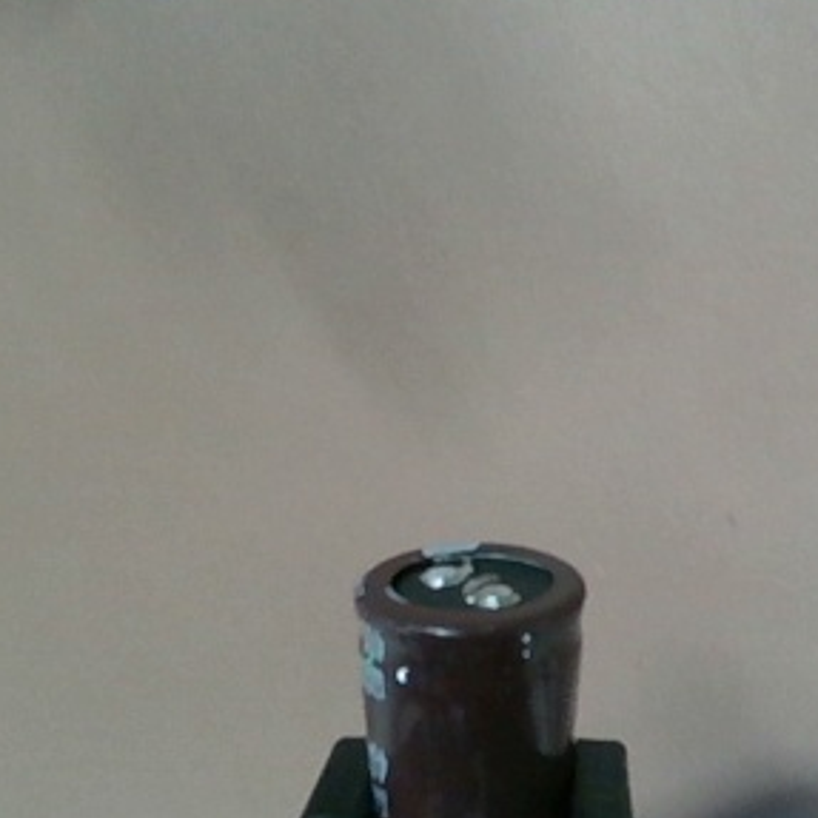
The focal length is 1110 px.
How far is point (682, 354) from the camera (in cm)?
29.8
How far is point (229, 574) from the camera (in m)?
0.334
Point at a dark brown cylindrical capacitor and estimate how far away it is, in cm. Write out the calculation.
Pixel: (468, 799)
Edges: (374, 795), (571, 795)
Apparent size = 571 - 374 = 197 px
Real size ~ 2.6 cm
Depth = focal length * real size / apparent size = 1110 * 2.6 / 197 = 14.6 cm
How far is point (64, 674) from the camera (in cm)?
35.0
